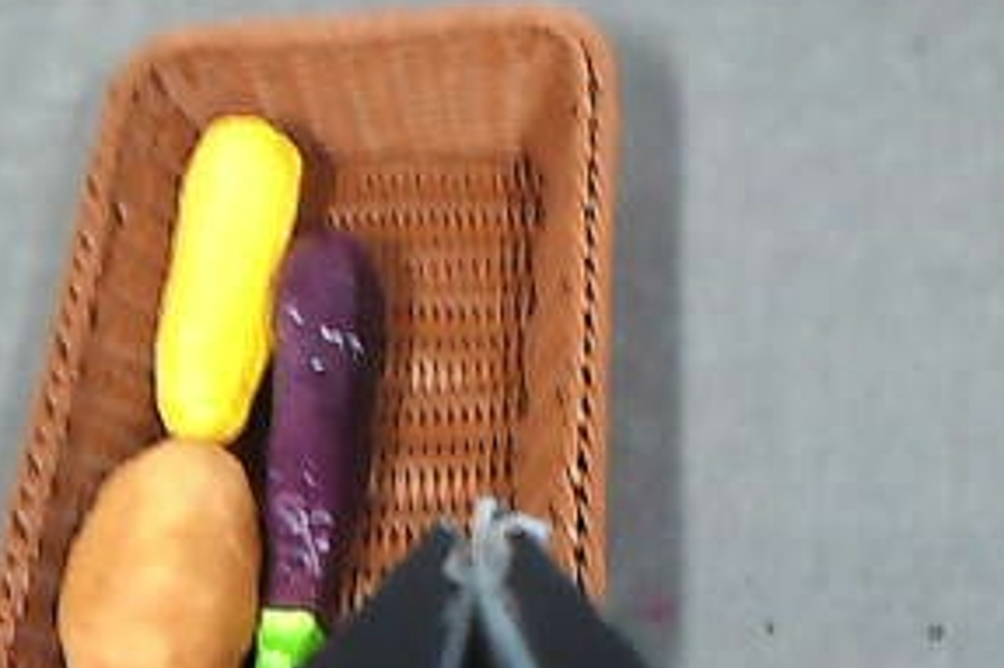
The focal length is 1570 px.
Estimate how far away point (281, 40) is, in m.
0.603
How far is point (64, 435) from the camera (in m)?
0.530
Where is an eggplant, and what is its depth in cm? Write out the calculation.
Location: (309, 417)
Edges: (263, 467), (360, 475)
Size in the image = √((360 − 263)² + (475 − 467)²) = 97 px
Real size ≈ 3.3 cm
Depth = focal length × real size ÷ size in the image = 1570 × 3.3 ÷ 97 = 53.4 cm
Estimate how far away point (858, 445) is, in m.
0.555
